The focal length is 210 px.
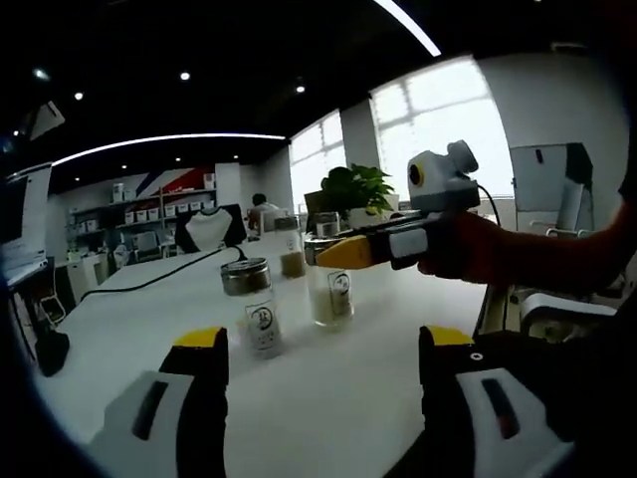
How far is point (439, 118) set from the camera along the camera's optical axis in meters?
1.915

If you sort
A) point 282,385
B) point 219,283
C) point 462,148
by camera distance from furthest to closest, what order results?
point 219,283
point 462,148
point 282,385

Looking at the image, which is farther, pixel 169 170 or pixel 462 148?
pixel 169 170

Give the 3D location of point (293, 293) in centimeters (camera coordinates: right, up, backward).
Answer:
(-5.4, -9.2, -33.7)

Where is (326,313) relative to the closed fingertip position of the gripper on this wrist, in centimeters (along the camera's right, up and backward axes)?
(0.4, -2.6, -8.1)

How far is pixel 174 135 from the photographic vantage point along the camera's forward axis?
2.628m

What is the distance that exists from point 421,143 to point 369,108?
1.013 metres

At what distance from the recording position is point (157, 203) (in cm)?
368.9

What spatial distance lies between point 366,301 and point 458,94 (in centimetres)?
266.0

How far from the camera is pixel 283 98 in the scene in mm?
2894

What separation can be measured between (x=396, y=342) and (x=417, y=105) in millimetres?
2841

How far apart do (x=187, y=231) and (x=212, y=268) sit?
74.0cm

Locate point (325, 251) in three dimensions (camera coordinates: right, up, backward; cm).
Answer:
(0.0, -1.1, -17.7)

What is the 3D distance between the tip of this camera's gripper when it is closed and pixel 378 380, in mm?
70

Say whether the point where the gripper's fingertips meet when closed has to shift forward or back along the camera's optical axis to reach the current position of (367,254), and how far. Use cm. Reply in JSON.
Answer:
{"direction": "forward", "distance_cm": 4.8}

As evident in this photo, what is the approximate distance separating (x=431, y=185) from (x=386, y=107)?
9.768 ft

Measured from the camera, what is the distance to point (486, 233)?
0.160 m

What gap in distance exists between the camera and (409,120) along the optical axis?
223.5 cm

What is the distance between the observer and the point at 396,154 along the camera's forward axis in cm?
249.6

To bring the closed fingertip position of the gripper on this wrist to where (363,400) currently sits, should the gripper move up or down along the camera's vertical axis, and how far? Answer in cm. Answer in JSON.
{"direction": "down", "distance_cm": 5.9}

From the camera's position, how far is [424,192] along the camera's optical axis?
197mm

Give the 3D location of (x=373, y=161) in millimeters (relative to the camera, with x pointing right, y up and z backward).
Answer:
(675, 1067, -2751)

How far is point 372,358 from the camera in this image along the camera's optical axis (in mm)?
153

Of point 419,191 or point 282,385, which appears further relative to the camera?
point 419,191

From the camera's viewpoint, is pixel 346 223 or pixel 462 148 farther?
pixel 346 223

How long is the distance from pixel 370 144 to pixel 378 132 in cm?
21.6

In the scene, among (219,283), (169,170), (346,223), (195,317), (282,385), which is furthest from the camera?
(169,170)
